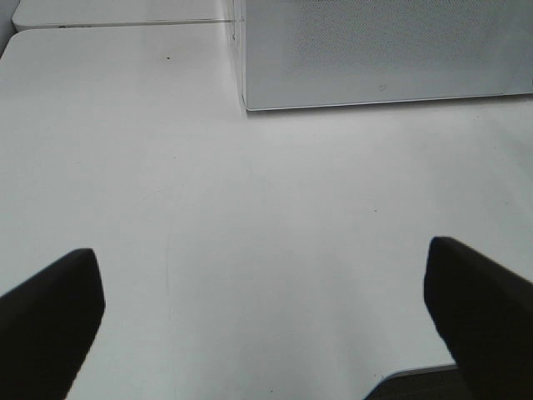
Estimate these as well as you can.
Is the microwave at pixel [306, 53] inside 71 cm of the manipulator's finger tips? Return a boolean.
True
